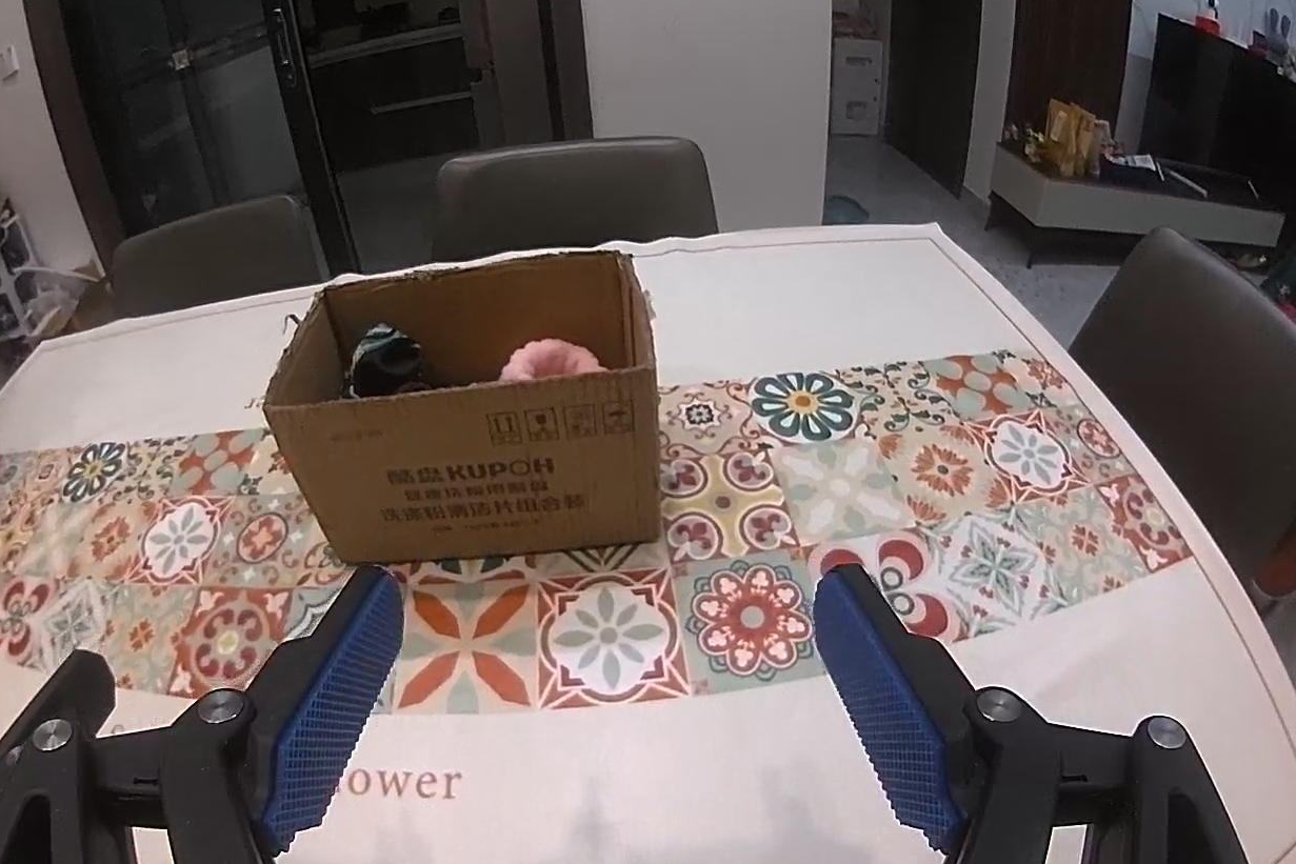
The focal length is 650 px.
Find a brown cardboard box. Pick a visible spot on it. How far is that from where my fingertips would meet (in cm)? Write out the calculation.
Where the fingertips would meet: at (612, 577), depth ~ 12.9 cm
Brown cardboard box: at (482, 463), depth ~ 38.2 cm
Forward = object depth - fingertip depth = 38.2 - 12.9 = 25.3 cm
Right of the fingertips ~ -7.5 cm
Down from the fingertips ~ 0.2 cm
Total distance = sqrt(forward**2 + right**2 + down**2) = sqrt(25.3**2 + (-7.5)**2 + 0.2**2) = 26.4 cm
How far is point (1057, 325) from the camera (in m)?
1.86
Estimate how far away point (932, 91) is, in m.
2.77
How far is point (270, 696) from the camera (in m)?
0.08
